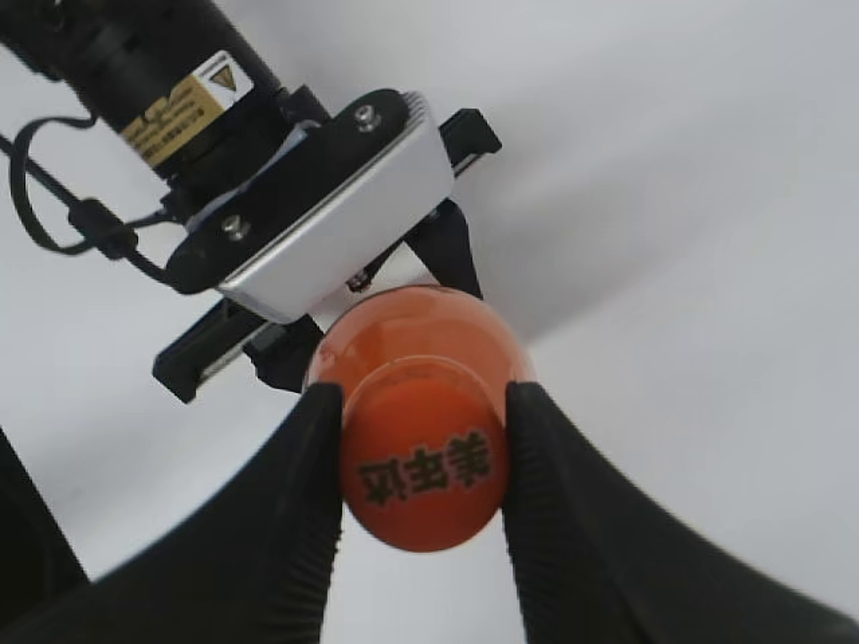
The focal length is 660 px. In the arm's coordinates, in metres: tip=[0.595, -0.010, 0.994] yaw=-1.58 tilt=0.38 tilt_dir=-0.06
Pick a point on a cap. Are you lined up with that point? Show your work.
Cap: at (423, 470)
Where the gripper would land: (426, 435)
Gap right in the picture ≈ -0.001 m
Gap up in the picture ≈ -0.001 m
Picture right, in the arm's axes = (cos(yaw), sin(yaw)) = (cos(-1.58), sin(-1.58)) = (-0.009, -1.000)
Picture up, in the arm's axes = (-sin(yaw), cos(yaw)) = (1.000, -0.009)
Move = gap right · picture right + gap up · picture up = -0.001 · (-0.009, -1.000) + (-0.001) · (1.000, -0.009) = (-0.001, 0.001) m
Goal = tip + move = (0.595, -0.010) + (-0.001, 0.001) = (0.594, -0.009) m
Distance to move = √((-0.001)² + 0.001²) = 0.001 m
Lined up (within 0.02 m)? 0.001 < 0.02, so yes
